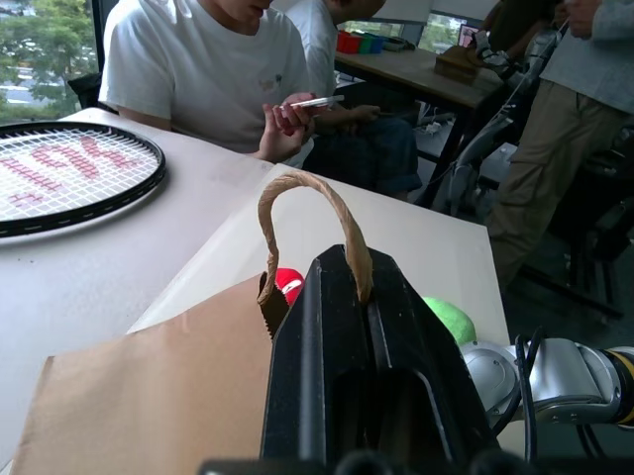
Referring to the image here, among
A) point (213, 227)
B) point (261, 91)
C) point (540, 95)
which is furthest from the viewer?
point (540, 95)

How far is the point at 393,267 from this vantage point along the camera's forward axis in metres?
0.080

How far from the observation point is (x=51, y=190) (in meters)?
0.451

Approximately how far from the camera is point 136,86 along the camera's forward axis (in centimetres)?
69.7

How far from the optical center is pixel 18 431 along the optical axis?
25.9 centimetres

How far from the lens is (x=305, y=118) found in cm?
77.5

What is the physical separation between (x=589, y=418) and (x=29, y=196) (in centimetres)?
55.8

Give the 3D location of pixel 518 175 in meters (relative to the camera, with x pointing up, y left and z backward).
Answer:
(0.194, -0.624, -1.210)

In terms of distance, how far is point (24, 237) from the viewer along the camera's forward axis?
0.402m

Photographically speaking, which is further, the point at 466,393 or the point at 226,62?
the point at 226,62

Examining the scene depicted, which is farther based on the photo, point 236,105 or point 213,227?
point 236,105

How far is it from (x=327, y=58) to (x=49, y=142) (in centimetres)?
83.7

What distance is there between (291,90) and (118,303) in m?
0.708

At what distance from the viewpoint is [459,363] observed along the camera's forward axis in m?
0.063

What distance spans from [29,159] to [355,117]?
3.331 ft

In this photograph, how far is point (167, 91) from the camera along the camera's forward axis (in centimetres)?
73.9

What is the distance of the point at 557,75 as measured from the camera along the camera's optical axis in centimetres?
110.3

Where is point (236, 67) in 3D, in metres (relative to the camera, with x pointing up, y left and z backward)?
(0.352, 0.166, -0.808)

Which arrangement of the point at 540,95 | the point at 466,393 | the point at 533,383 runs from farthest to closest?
the point at 540,95
the point at 533,383
the point at 466,393

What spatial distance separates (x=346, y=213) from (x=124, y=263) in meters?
0.391

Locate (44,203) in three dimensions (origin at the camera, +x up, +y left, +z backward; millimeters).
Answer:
(38, 300, -430)

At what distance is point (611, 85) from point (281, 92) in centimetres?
86.4

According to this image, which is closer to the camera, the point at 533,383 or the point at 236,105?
the point at 533,383
